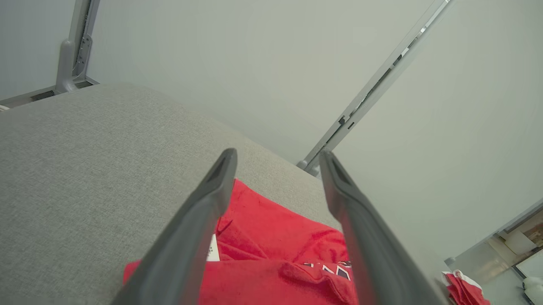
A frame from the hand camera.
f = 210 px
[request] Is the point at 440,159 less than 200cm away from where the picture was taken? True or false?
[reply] True
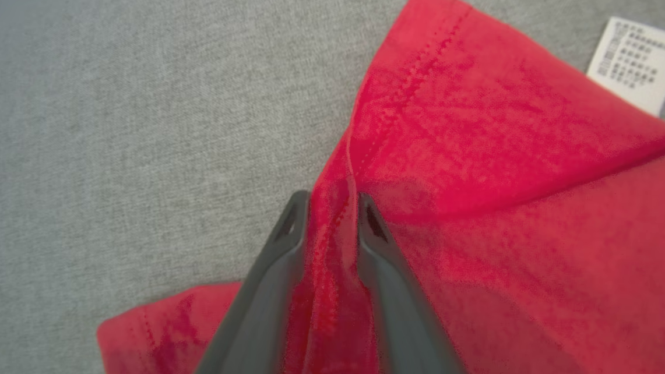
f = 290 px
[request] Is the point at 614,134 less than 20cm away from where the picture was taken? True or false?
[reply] True
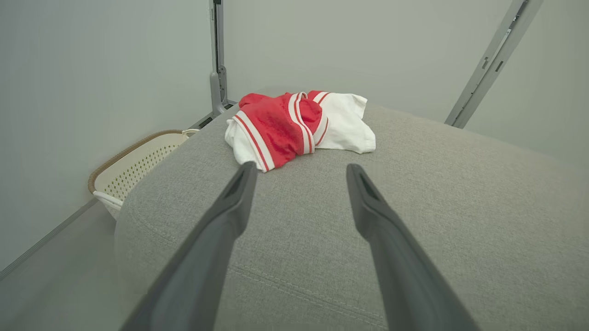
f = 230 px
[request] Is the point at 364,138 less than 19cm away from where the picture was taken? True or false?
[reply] False
